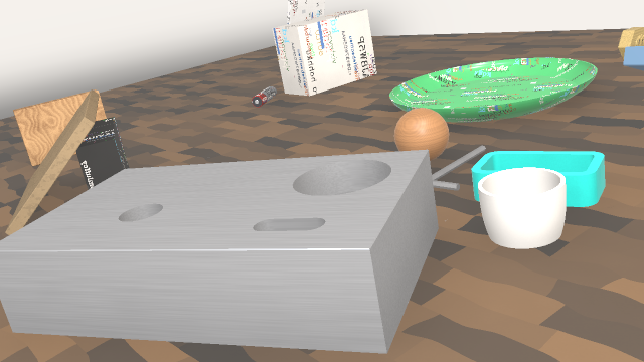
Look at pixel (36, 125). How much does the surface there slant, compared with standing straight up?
0 degrees

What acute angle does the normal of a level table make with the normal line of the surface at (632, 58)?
71 degrees

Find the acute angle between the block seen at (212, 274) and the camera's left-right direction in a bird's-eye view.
20 degrees

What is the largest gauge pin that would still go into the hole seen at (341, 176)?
5 cm

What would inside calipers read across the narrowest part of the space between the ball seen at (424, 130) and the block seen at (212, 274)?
10 cm

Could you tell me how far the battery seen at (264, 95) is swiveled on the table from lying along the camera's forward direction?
20 degrees

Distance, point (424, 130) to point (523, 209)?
15 cm

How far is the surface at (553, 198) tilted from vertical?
0 degrees

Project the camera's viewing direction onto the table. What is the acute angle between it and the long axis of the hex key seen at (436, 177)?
48 degrees

